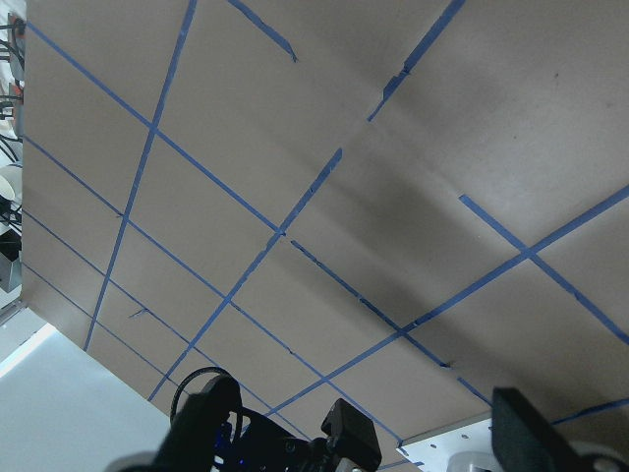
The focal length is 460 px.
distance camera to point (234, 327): 90.1 cm
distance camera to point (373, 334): 72.7 cm
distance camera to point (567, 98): 41.4 cm
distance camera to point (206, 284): 85.3 cm
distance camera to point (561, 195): 46.8 cm
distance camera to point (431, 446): 82.4 cm
